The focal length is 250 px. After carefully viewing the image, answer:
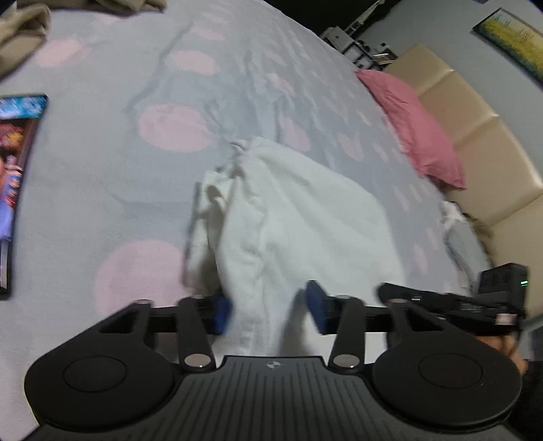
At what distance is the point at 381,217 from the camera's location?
9.83 inches

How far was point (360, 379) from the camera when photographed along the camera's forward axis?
5.2 cm

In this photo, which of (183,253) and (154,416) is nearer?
(154,416)

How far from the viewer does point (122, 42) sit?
0.217 m

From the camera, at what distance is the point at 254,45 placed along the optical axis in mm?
461

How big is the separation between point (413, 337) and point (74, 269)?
17.4cm

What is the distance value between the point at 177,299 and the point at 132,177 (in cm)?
9.7

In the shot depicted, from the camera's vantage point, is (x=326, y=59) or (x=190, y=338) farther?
(x=326, y=59)

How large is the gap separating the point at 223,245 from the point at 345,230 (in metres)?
0.118

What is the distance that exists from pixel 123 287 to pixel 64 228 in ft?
0.185

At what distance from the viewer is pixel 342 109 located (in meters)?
0.585

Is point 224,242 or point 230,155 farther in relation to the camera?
point 230,155

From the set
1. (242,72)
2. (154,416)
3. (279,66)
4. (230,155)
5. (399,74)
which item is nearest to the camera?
(154,416)

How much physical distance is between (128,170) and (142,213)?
1.54 inches

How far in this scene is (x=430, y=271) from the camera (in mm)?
462

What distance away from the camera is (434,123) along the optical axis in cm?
93.1

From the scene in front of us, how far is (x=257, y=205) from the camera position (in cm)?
14.1

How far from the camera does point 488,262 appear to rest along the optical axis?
0.696 metres

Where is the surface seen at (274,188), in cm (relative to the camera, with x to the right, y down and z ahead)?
(0.1, -2.5, 16.8)

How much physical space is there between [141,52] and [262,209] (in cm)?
27.5

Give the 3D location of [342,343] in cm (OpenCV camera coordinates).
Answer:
(2.1, 3.5, 6.8)

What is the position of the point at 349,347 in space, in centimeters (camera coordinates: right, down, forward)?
(2.3, 3.6, 6.6)

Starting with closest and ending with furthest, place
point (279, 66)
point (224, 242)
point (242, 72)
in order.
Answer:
1. point (224, 242)
2. point (242, 72)
3. point (279, 66)
